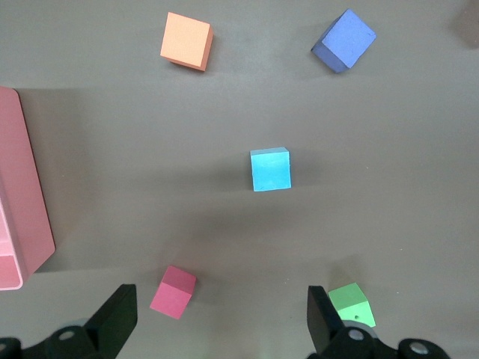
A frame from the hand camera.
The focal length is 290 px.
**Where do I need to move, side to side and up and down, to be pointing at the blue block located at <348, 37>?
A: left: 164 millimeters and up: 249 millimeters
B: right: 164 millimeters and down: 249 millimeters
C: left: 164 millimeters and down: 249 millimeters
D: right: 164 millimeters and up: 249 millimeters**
D

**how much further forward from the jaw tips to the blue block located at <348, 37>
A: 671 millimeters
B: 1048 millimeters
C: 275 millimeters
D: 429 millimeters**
C

